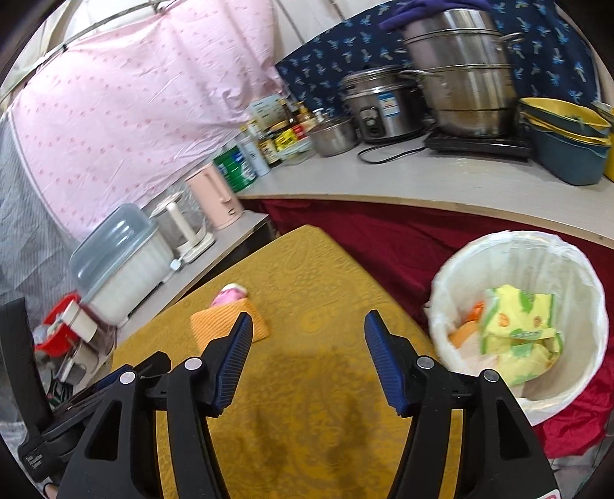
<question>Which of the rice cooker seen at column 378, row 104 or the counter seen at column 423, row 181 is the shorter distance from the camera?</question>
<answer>the counter</answer>
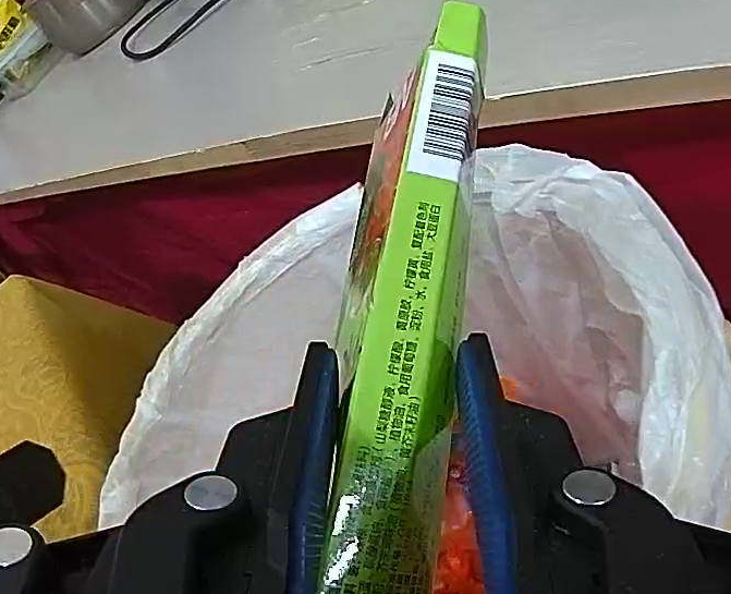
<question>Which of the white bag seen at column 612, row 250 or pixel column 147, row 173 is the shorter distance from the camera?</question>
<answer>the white bag seen at column 612, row 250</answer>
